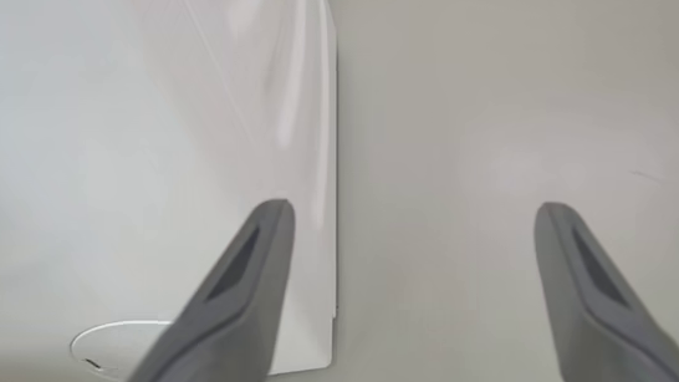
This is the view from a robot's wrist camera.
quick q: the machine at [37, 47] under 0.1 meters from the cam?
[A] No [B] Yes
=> [A]
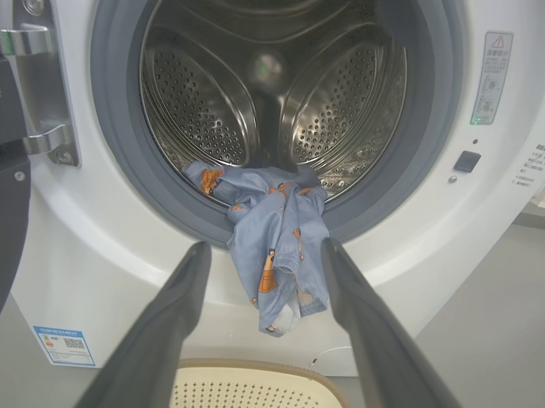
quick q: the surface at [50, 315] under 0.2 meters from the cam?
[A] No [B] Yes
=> [A]
